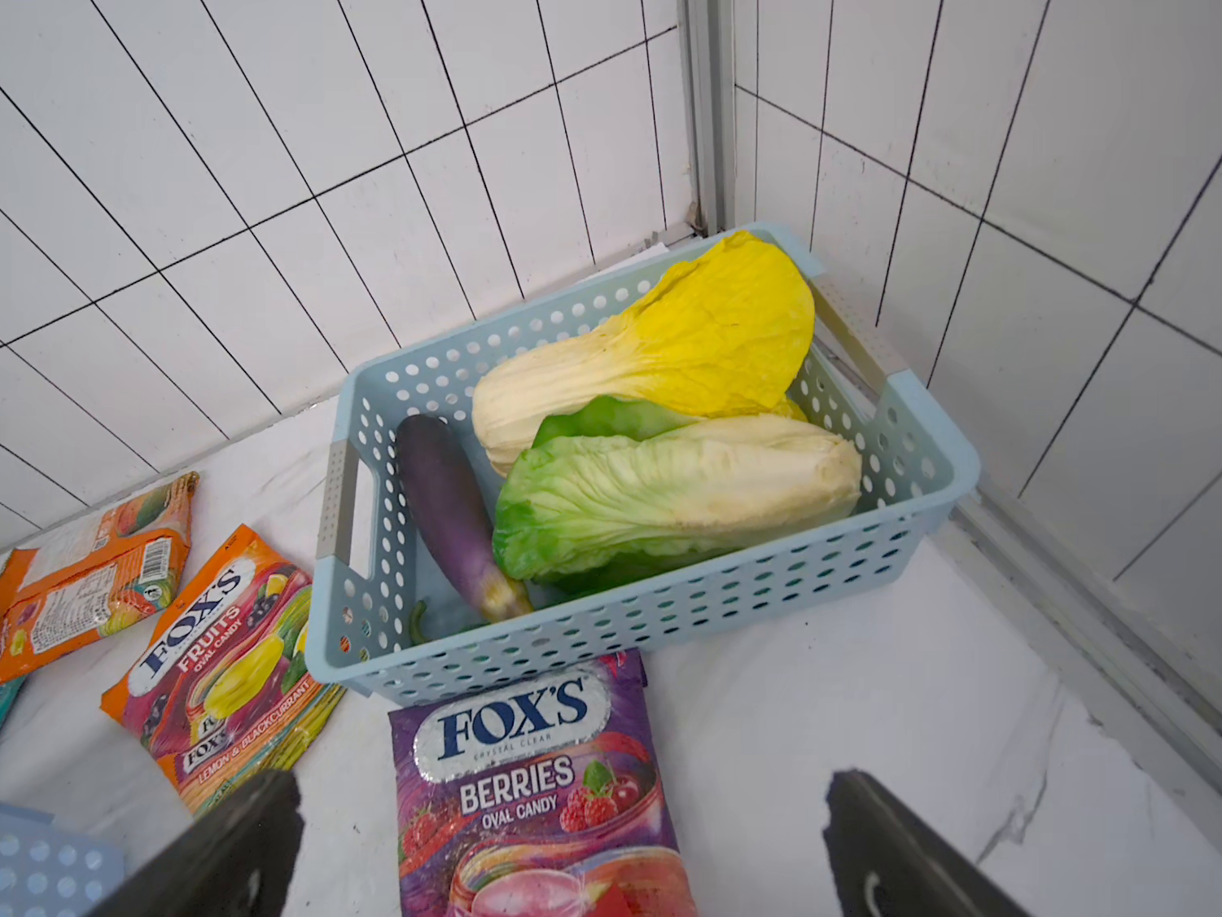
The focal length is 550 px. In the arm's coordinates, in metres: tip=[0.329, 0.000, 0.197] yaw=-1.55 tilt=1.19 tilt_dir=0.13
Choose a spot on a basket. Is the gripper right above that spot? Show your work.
Basket: pixel (852, 554)
Going straight down, the gripper lands at: (671, 908)
Gap right in the image: about 0.096 m
Gap up in the image: about 0.113 m
Image right, in the arm's axes = (cos(yaw), sin(yaw)) = (cos(-1.55), sin(-1.55)) = (0.021, -1.000)
Image up, in the arm's axes = (-sin(yaw), cos(yaw)) = (1.000, 0.021)
Move = gap right * image right + gap up * image up = 0.096 * (0.021, -1.000) + 0.113 * (1.000, 0.021) = (0.115, -0.094) m
New position = tip + move = (0.329, 0.000) + (0.115, -0.094) = (0.444, -0.094) m
Length of the move = sqrt(0.115^2 + (-0.094)^2) = 0.149 m
Lined up (within 0.02 m)? 0.149 >= 0.02, so no
